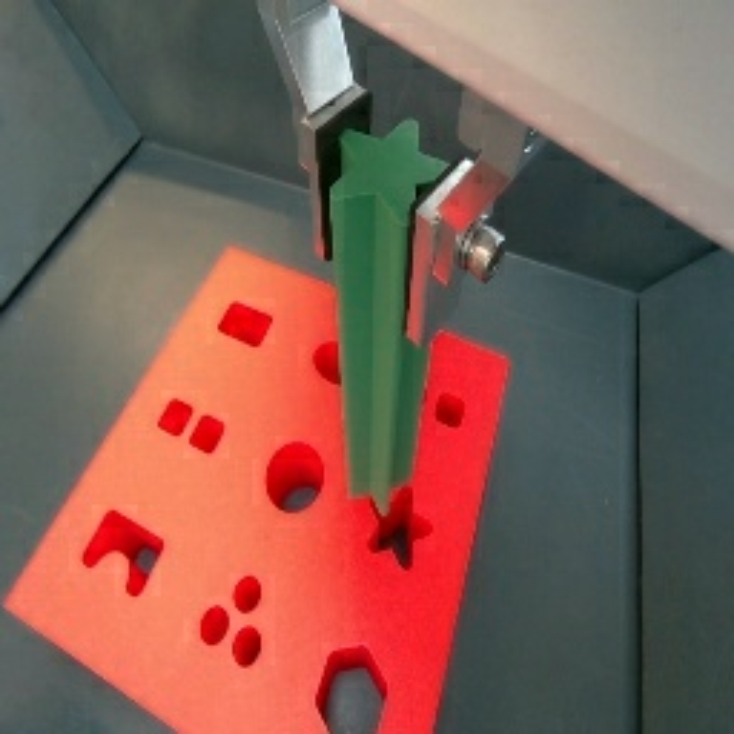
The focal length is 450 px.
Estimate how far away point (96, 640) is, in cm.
23.3
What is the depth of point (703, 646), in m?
0.246
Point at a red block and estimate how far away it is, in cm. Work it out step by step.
Position in the image: (213, 563)
Edge pixels: (102, 448), (461, 591)
Size in pixels = √((461 - 102)² + (591 - 448)²) = 386 px
Physical size ≈ 22.9 cm
Distance = focal length · physical size / size in pixels = 450 · 22.9 / 386 = 26.7 cm
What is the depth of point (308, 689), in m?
0.223
